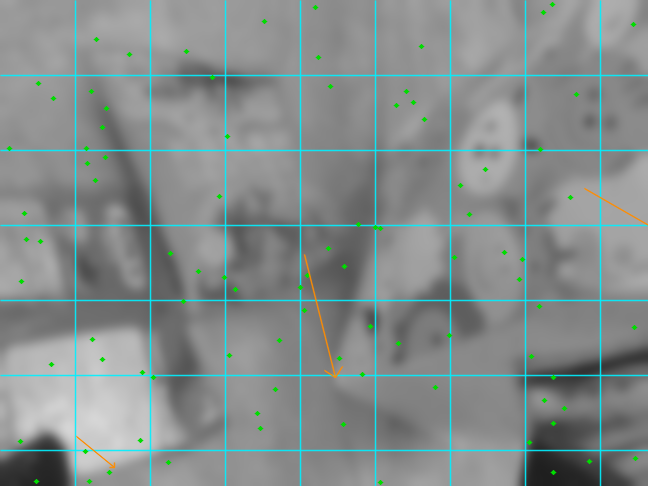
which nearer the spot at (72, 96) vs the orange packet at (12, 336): orange packet at (12, 336)
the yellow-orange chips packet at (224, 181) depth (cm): 32
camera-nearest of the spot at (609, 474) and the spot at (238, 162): spot at (609, 474)
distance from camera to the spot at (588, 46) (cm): 25
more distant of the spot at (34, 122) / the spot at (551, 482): spot at (34, 122)
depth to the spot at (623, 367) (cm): 20
